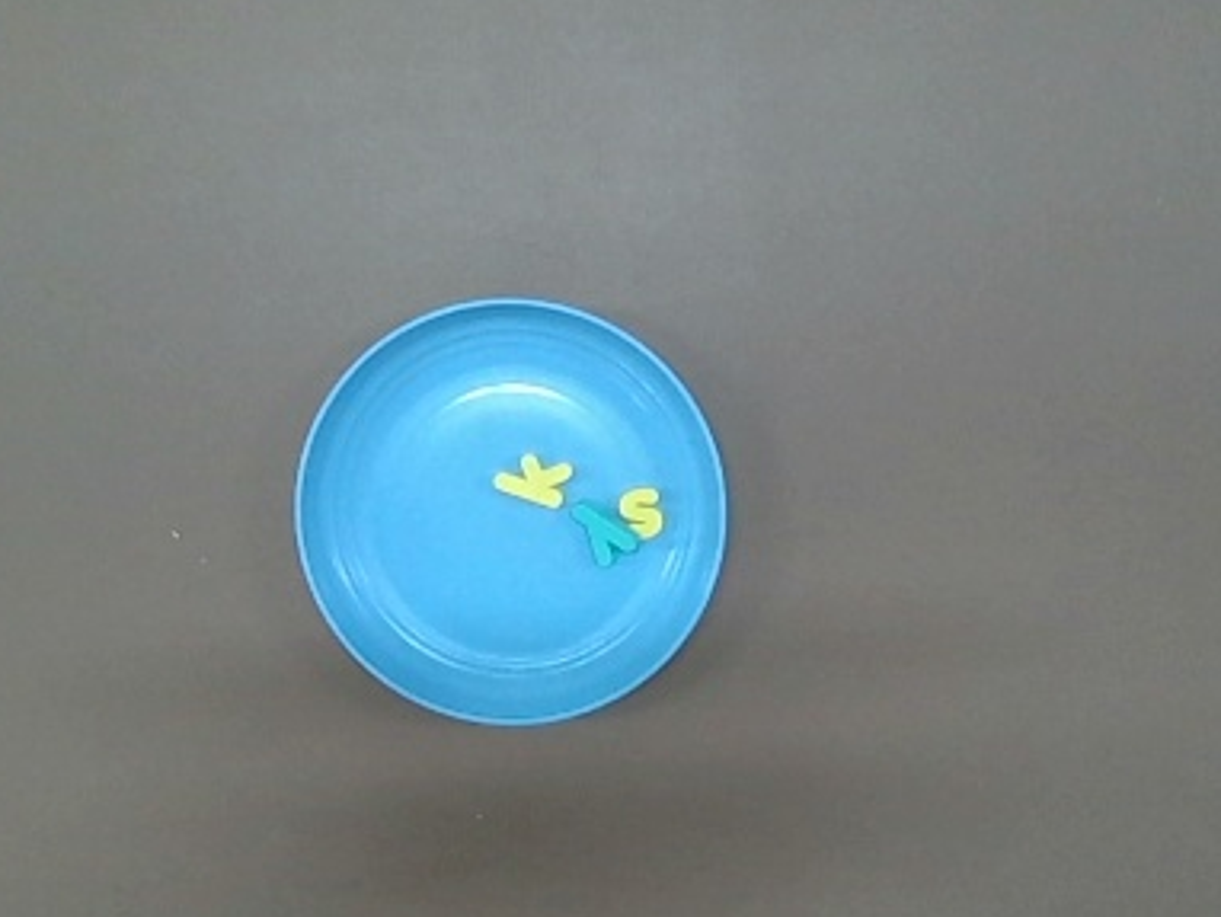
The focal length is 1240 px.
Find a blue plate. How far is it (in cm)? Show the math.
Position in the image: (420, 563)
Edges: (295, 514), (727, 514)
Apparent span = 727 - 295 = 432 px
Physical span ≈ 19.8 cm
Distance = focal length × physical span / apparent span = 1240 × 19.8 / 432 = 56.8 cm
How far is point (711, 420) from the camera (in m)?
0.584
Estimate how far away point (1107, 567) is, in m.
0.594
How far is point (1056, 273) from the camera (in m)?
0.572
